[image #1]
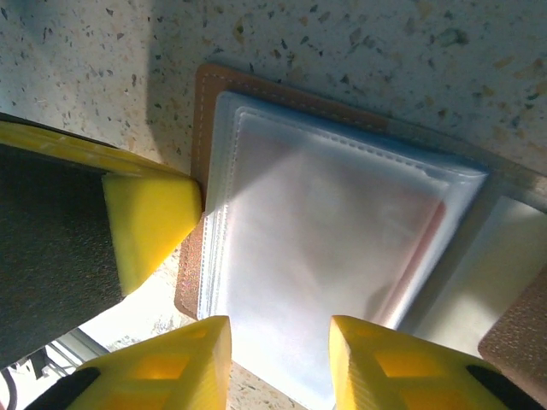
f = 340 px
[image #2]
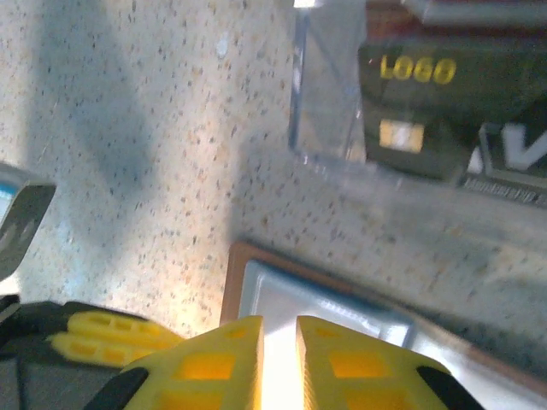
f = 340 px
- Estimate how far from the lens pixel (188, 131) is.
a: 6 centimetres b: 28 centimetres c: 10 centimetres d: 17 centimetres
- d
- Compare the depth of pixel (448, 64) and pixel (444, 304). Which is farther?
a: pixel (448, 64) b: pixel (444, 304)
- b
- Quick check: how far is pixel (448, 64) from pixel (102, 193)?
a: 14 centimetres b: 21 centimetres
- b
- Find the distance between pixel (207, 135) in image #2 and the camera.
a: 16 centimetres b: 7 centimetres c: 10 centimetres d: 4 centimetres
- a
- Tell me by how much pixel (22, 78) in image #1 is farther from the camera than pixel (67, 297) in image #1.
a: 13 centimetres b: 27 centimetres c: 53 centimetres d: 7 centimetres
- d
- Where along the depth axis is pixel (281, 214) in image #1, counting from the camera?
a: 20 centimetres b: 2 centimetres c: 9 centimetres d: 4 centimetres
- c
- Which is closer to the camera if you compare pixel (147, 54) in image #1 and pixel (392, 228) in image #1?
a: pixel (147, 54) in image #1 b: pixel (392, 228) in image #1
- b
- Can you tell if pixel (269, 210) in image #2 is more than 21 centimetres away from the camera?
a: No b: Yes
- a
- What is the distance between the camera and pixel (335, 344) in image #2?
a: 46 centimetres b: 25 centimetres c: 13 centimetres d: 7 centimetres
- d
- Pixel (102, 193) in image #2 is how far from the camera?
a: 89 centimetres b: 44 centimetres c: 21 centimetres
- c
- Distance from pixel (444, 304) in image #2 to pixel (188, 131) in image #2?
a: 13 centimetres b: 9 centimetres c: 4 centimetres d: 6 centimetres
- a
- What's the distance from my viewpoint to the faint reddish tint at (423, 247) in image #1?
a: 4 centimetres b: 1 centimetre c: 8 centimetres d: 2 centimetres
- c
